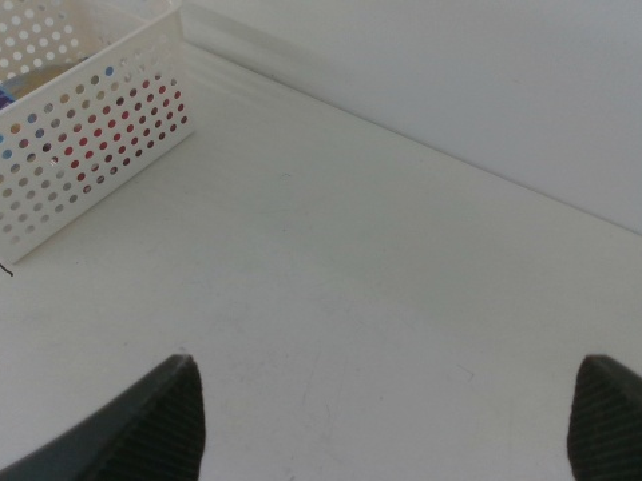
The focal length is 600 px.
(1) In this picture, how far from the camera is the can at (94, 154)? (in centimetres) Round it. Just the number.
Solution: 56
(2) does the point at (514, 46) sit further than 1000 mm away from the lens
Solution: nope
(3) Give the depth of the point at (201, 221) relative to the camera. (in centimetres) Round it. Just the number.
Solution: 58
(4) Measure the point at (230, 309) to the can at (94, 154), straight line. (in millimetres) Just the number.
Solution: 194
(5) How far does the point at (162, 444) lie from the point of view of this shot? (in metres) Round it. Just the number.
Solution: 0.10
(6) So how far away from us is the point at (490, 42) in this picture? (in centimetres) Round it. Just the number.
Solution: 51
